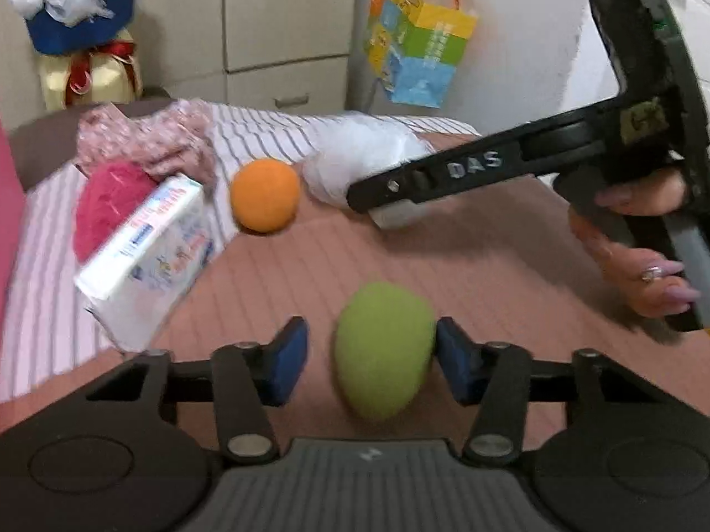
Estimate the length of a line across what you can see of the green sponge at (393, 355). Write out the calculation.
Actual span: about 3.6 cm
Edges: (334, 340), (429, 364)
Span in the image = sqrt((429 - 334)^2 + (364 - 340)^2) = 98 px
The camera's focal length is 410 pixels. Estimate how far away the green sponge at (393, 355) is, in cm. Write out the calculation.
Distance from the camera = focal length * actual span / span in the image = 410 * 3.6 / 98 = 15.1 cm
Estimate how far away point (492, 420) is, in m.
0.068
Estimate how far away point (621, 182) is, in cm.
15.3
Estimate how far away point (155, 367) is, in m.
0.080
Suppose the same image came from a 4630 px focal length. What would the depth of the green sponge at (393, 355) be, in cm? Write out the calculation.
Distance from the camera = focal length * actual span / span in the image = 4630 * 3.6 / 98 = 170.1 cm
